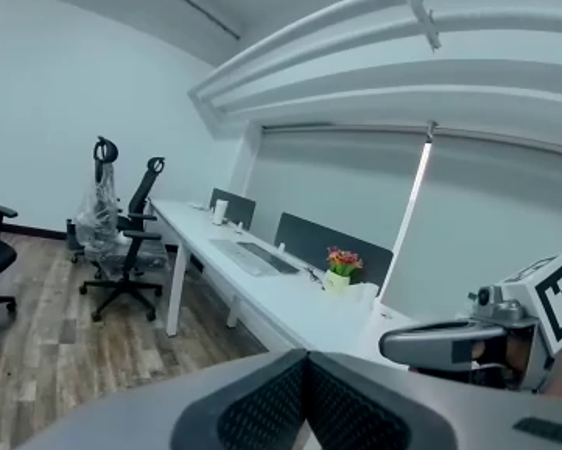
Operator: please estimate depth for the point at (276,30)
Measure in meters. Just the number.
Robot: 2.20
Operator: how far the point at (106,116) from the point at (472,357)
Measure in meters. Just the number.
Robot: 3.17
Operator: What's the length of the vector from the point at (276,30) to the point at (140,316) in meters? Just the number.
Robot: 3.03
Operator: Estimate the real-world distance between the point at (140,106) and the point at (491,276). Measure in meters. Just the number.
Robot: 3.40
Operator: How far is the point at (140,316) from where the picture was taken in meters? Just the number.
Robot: 1.54
